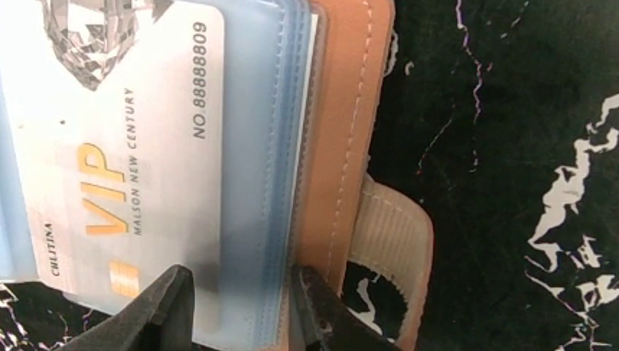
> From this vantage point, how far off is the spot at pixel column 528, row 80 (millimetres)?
115 mm.
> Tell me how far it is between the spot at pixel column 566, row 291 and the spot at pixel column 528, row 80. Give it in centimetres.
4.6 cm.
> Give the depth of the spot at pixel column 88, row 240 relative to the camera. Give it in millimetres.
157 mm.
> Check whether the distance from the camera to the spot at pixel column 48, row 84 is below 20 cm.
Yes.
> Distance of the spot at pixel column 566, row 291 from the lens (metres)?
0.131 m.
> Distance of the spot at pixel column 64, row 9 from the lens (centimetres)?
12.6 cm.
